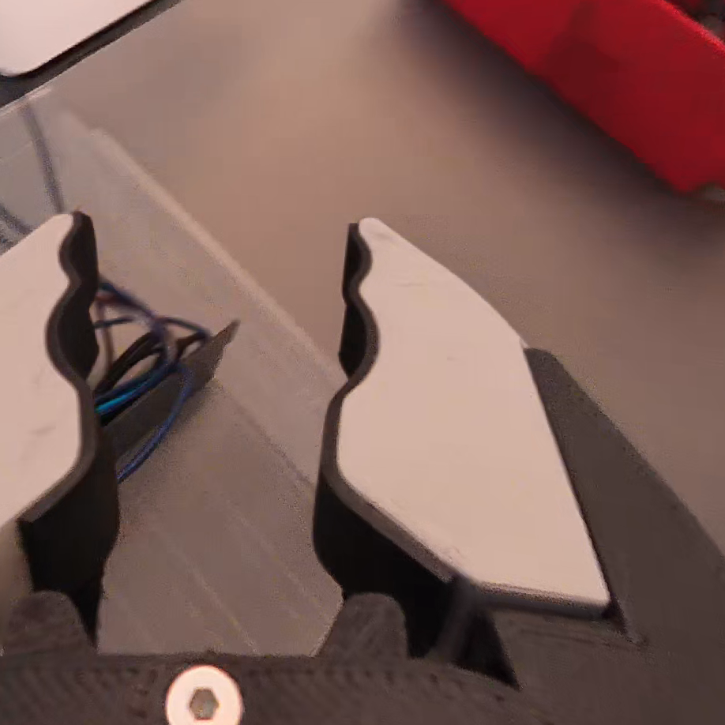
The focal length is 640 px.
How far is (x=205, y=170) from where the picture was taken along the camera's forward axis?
1.268 ft

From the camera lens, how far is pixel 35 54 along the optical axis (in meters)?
0.369

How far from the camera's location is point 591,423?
90 mm

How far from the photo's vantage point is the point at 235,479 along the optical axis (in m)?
0.340

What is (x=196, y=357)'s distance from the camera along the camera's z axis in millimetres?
274

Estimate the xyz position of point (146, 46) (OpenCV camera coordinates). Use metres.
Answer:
(-0.153, -0.223, 0.401)

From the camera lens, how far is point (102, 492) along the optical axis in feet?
0.237

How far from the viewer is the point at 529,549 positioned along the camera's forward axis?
74 millimetres

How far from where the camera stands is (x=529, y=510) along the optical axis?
0.078m

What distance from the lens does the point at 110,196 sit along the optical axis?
0.287 meters
